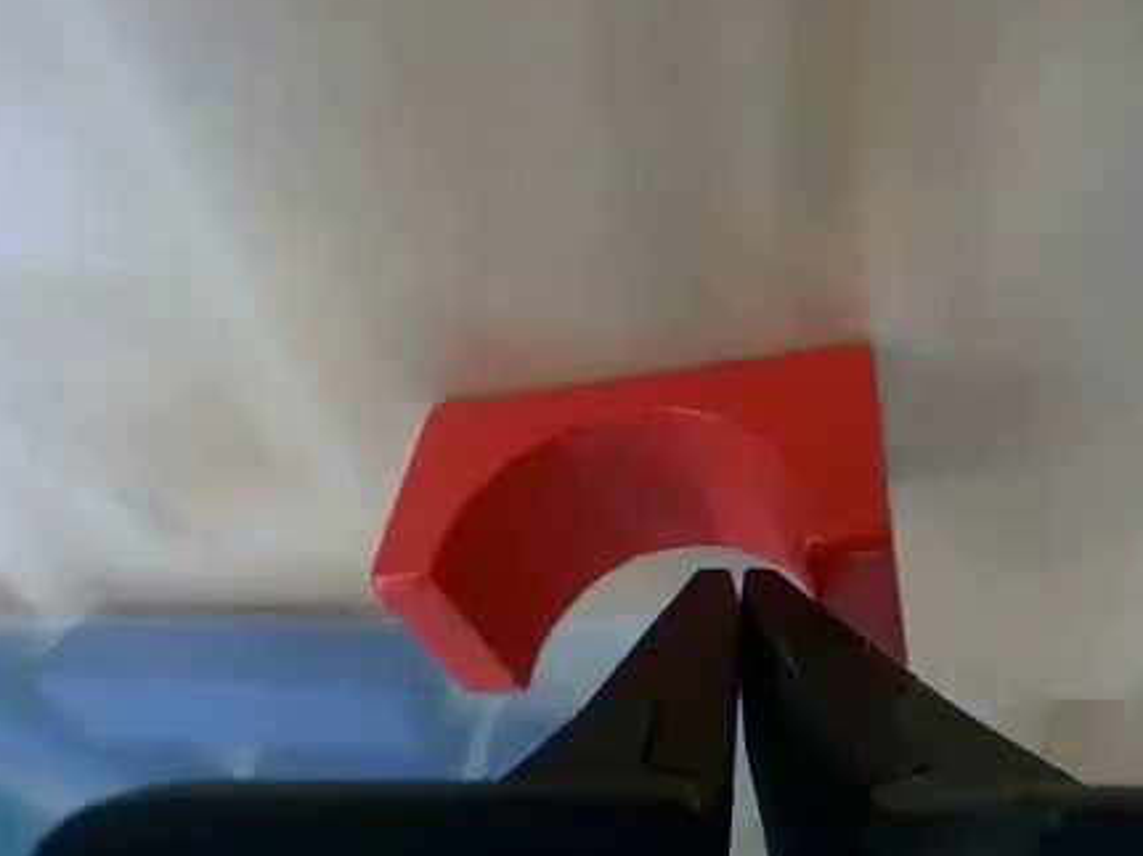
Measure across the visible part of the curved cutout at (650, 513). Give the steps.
True size ~ 4.4 cm
Edge pixels: (446, 598), (777, 462)
Size in the image = sqrt((777 - 446)**2 + (598 - 462)**2) = 358 px
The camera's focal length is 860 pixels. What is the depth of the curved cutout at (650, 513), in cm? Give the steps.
Distance = focal length * true size / size in the image = 860 * 4.4 / 358 = 10.6 cm
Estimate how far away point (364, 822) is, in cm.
3.4
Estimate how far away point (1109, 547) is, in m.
0.131
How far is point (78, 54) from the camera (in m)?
0.086
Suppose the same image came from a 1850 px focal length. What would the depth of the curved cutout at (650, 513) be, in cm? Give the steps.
Distance = focal length * true size / size in the image = 1850 * 4.4 / 358 = 22.7 cm
